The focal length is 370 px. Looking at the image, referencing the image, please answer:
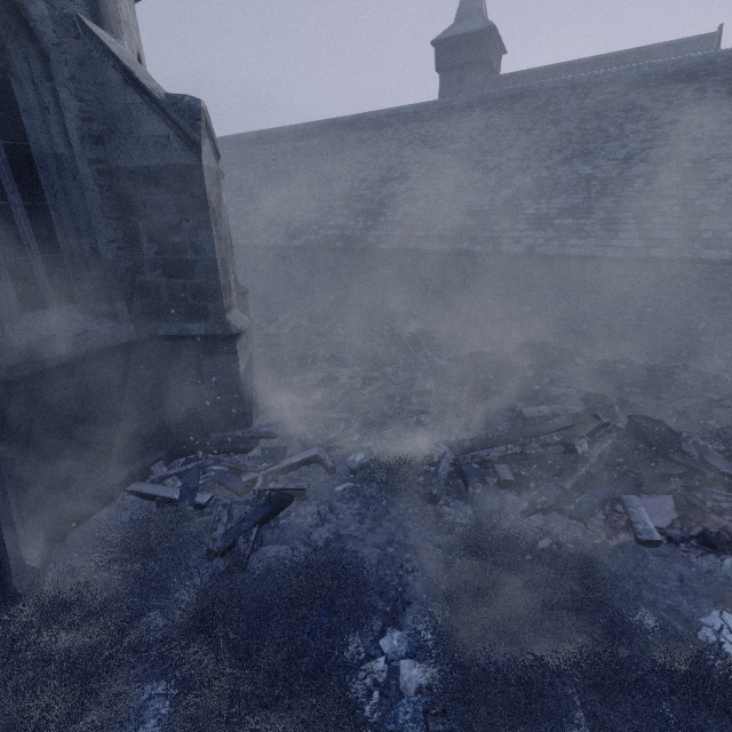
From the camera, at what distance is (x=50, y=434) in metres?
4.64

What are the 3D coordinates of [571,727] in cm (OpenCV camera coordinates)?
(156, 275, 278)

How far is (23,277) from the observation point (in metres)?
4.62

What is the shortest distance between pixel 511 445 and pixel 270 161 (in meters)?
21.0

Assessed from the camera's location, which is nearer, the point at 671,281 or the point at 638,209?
the point at 671,281

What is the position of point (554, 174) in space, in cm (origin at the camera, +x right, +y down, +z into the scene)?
(648, -660, 1260)

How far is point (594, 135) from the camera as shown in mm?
12766

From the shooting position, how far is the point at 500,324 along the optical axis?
12.9 m

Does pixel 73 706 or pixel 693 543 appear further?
pixel 693 543

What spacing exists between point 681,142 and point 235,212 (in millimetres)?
18383

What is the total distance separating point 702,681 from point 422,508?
3055 mm

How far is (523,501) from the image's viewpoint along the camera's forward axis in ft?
17.5

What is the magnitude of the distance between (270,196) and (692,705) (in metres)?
20.9

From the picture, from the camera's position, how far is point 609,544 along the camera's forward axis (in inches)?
184

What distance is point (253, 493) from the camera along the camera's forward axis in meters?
5.42

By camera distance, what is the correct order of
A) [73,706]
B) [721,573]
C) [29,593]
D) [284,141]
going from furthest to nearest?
[284,141], [721,573], [29,593], [73,706]

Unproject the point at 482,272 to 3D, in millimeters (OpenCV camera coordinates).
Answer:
(3995, -3207, 12594)

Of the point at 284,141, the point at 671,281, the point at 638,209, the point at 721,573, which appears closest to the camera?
the point at 721,573

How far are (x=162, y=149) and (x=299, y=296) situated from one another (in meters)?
12.1

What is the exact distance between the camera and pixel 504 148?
46.4 feet

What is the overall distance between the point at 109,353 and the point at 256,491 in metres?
2.86

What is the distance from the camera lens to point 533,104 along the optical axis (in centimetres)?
1486

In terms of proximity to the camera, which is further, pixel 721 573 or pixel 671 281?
pixel 671 281
